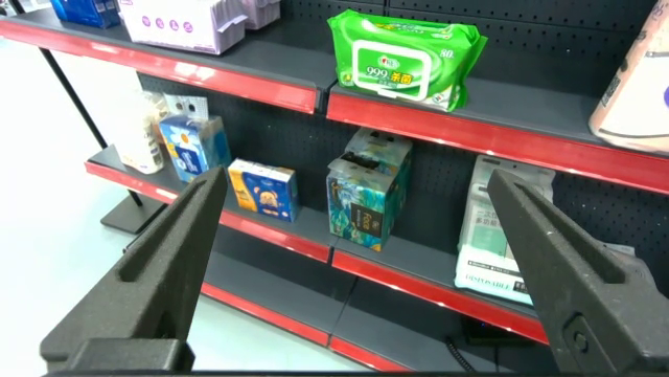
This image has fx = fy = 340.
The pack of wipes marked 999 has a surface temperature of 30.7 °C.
From this vantage point, how far off is the spot at pixel x=56, y=286? Reply in plain English.
=> The depth is 1.142m.
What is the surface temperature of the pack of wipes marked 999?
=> 30.7 °C
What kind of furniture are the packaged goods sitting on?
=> Dark store-style display shelves
Which is closer to where the photo was taken from, the spot at pixel x=264, y=37 or the spot at pixel x=374, y=86? Reply in plain English.
=> Pretty sure it's the spot at pixel x=374, y=86.
Distance of the spot at pixel x=195, y=339 from the lens? Reply in plain English.
=> Roughly 1.036m from the viewpoint.
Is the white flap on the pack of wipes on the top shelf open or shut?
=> The flap on the pack of wipes is shut.
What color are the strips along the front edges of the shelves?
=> The strips along the shelf edges are red.
Find out if the spot at x=365, y=194 is farther than 1m from the camera
Reply YES or NO.
=> NO
